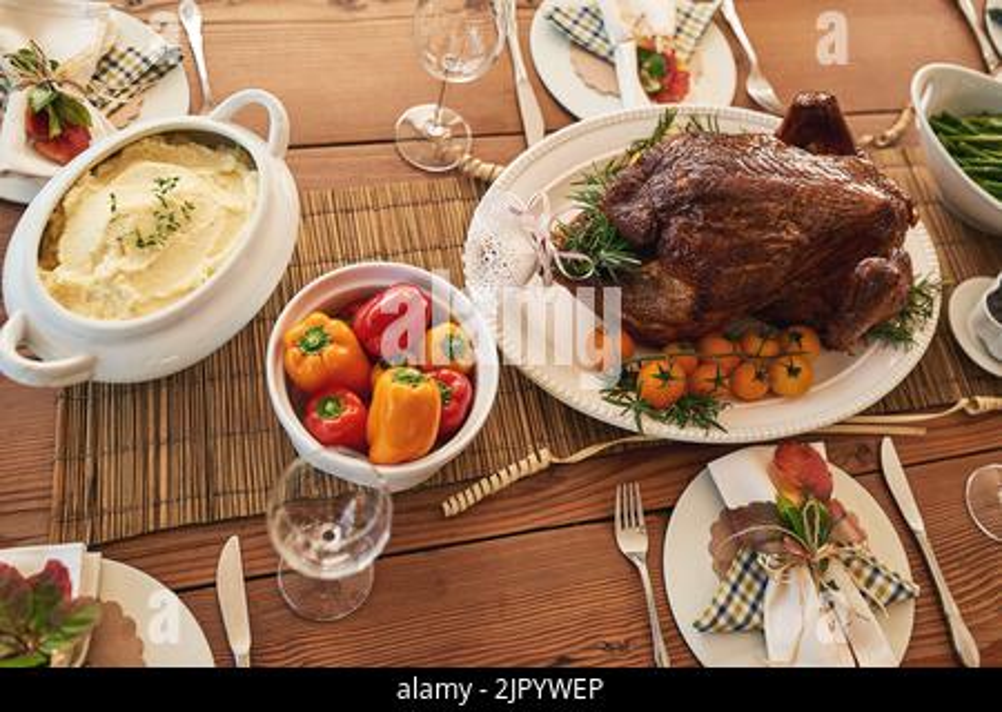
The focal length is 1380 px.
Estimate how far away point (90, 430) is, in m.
1.188
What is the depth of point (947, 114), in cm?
146.4
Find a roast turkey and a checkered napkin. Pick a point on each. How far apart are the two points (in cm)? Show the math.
Roast turkey: at (762, 232), depth ~ 123.6 cm
Checkered napkin: at (755, 579), depth ~ 118.1 cm
Offset across the image ~ 30.3 cm
Depth offset = 123.6 - 118.1 = 5.5 cm
Total distance = sqrt(offset across the image**2 + depth offset**2) = sqrt(30.3**2 + 5.5**2) = 30.8 cm
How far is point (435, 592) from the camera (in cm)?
117.4
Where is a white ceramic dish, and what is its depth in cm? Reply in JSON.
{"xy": [582, 383], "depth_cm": 125.8}
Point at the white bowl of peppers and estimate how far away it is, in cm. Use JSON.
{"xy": [381, 372], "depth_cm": 118.2}
